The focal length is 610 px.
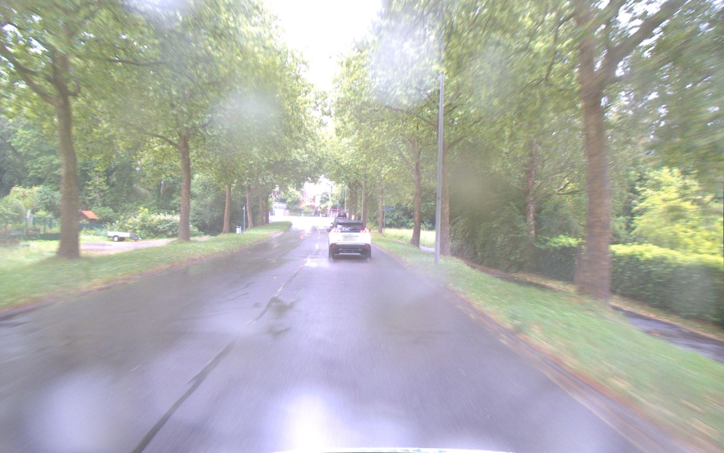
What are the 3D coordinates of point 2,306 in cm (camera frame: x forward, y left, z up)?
(952, 572, -124)

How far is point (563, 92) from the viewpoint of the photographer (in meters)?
17.8

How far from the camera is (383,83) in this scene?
77.0 feet

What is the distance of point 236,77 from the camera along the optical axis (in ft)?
69.5

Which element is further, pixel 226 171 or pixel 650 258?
pixel 226 171

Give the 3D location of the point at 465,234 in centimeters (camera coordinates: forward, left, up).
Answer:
(4615, -735, -86)

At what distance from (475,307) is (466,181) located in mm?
30114

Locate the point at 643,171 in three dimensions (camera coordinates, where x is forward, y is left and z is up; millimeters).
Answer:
(32698, -14795, 2631)

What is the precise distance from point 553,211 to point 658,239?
8370 mm

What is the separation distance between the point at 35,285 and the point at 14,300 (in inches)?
68.3

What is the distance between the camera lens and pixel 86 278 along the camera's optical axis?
43.7ft

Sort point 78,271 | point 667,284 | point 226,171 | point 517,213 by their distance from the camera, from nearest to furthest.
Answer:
point 78,271 < point 667,284 < point 517,213 < point 226,171

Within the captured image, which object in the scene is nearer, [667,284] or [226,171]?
[667,284]

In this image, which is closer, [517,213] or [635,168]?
[635,168]

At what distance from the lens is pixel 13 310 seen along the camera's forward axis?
31.4 feet

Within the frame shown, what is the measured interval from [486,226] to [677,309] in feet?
64.9

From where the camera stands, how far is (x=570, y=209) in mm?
34630

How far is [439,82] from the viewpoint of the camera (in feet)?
77.2

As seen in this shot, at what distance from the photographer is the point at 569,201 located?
1543 inches

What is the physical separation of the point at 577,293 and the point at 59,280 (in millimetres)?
10782

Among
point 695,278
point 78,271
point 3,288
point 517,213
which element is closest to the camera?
point 3,288

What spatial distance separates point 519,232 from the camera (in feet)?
113

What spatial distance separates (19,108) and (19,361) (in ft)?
68.6
